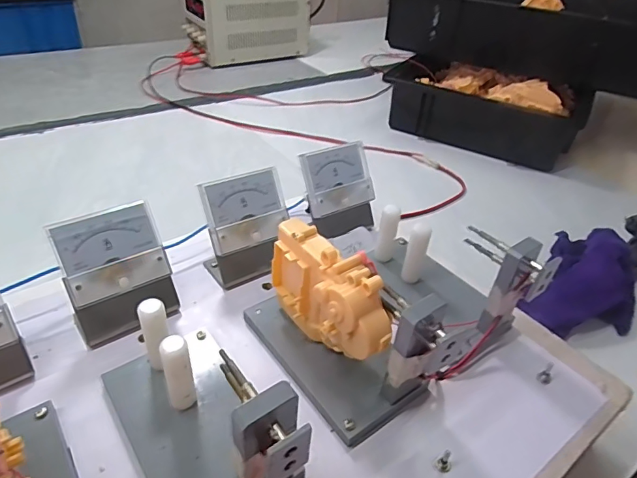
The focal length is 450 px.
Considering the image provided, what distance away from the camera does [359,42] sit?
125.3cm

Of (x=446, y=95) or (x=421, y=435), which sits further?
(x=446, y=95)

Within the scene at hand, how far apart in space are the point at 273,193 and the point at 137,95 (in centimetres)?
60.0

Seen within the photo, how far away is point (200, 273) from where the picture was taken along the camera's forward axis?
1.209 ft

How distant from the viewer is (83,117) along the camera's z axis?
750mm

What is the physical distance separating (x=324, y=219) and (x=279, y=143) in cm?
37.2

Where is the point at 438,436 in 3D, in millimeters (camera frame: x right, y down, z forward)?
(72, 119, 272)

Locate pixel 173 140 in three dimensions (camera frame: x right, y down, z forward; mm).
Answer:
(-224, -153, 702)

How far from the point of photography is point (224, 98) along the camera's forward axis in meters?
0.846

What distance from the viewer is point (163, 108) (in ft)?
2.595

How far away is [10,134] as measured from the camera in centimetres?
67.6

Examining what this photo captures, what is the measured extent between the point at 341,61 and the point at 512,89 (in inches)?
22.38

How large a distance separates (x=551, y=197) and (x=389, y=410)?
0.499 metres

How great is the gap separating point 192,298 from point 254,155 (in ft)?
1.297

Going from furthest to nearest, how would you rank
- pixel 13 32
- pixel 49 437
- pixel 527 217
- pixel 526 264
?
pixel 13 32 > pixel 527 217 > pixel 526 264 > pixel 49 437

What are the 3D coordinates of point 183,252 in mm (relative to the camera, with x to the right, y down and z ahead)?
(-115, 11, 385)

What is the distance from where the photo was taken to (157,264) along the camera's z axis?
31.2cm

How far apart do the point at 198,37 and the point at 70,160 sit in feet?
1.581

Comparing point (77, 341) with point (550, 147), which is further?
point (550, 147)

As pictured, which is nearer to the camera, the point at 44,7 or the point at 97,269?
the point at 97,269

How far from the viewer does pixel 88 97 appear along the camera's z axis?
0.817 m

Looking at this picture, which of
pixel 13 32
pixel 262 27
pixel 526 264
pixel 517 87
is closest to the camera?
pixel 526 264

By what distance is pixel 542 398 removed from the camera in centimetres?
29.8
